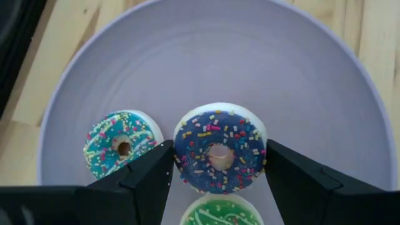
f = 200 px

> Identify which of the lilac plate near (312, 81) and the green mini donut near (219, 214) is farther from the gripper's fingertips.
The lilac plate.
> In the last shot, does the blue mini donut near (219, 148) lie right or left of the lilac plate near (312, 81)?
Left.
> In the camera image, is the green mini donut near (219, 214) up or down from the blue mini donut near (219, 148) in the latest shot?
Down.
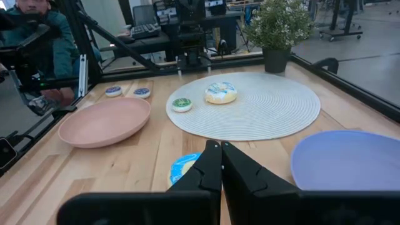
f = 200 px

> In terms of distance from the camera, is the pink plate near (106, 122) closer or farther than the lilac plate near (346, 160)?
Farther.
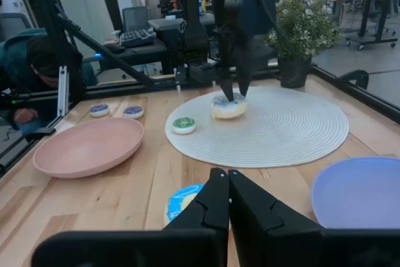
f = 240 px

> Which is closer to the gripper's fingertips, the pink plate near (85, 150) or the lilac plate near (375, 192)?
The lilac plate.
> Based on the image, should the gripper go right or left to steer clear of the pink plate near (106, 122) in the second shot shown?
Right.
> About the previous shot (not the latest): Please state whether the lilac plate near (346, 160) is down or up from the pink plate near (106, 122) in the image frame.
Down.
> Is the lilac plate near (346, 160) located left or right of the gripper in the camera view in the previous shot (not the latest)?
Right.
